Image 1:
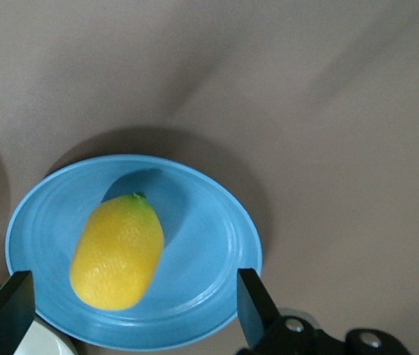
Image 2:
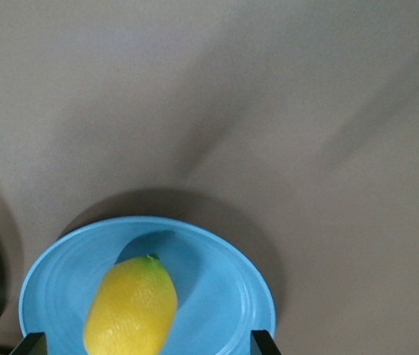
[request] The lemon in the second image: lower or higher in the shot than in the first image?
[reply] lower
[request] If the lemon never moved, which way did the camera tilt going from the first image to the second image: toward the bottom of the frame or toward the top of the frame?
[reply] toward the top of the frame
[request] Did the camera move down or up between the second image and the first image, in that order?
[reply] down
